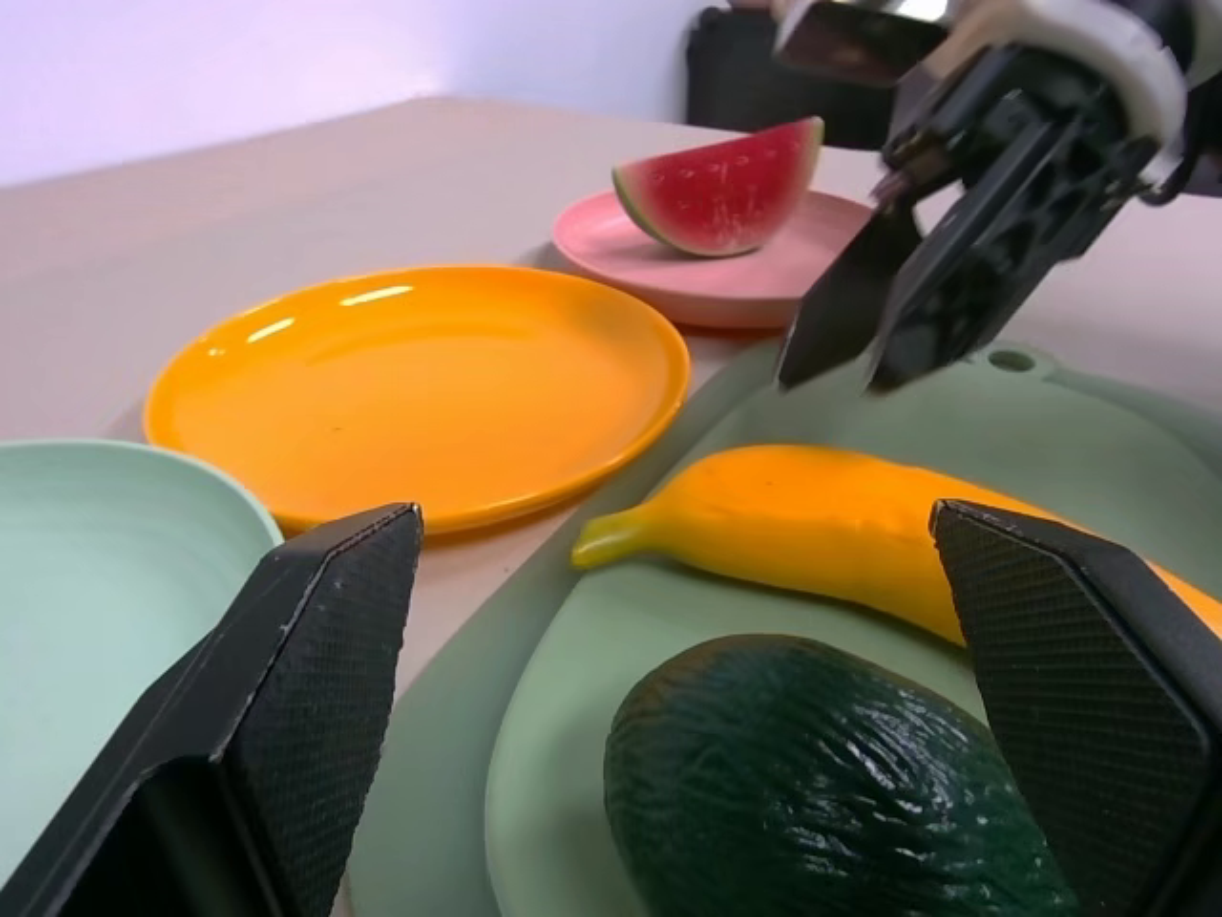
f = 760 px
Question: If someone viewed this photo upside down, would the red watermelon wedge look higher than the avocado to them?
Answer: No

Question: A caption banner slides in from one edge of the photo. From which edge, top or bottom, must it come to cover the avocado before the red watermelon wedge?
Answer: Bottom

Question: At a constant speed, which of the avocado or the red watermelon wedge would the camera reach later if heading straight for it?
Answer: The red watermelon wedge

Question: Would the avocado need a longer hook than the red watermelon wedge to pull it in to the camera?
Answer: No

